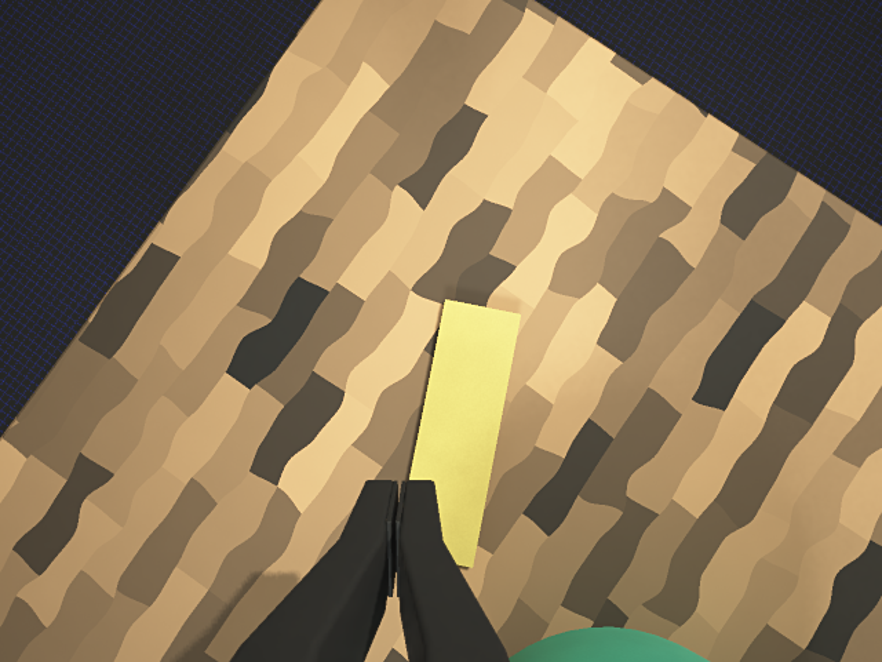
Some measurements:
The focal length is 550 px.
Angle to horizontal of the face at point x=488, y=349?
0°.
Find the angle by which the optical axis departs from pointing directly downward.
4°.
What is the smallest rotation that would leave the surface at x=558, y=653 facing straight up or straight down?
78°.
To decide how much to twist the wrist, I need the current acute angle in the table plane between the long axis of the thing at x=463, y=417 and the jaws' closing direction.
79°.
